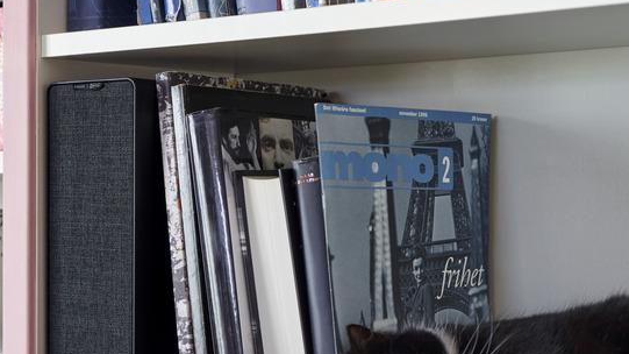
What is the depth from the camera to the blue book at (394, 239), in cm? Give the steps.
Edges: (339, 104), (339, 345)
Physical span across the line of sight ≈ 18.1 cm
Apparent span = 345 - 104 = 241 px
Focal length ≈ 1910 px
Distance from the camera = focal length * physical span / apparent span = 1910 * 18.1 / 241 = 143.4 cm
